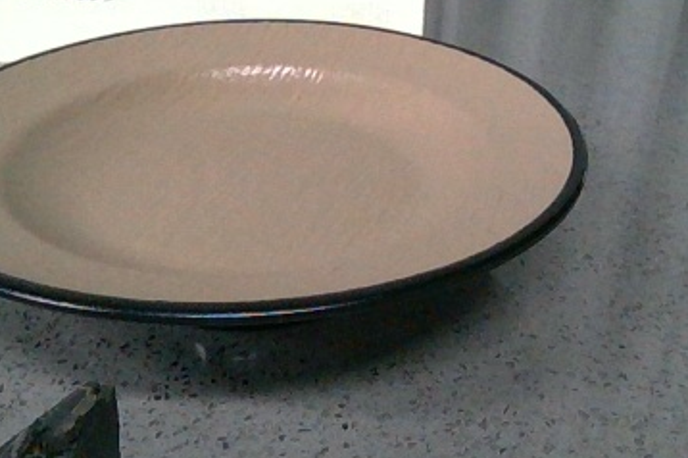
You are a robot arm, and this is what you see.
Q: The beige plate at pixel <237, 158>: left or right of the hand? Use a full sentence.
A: For alignment with the beige plate at pixel <237, 158>, the direction of travel is left.
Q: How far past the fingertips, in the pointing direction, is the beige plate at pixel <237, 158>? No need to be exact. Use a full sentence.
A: Projected onto the approach axis, the distance from the fingertips to the beige plate at pixel <237, 158> comes to 8 in.
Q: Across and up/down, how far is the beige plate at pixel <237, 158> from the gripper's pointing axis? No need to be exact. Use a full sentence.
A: In gripper coordinates, pointing the fingers straight at the beige plate at pixel <237, 158> calls for a shift of 2 in to the left and 2 in down.
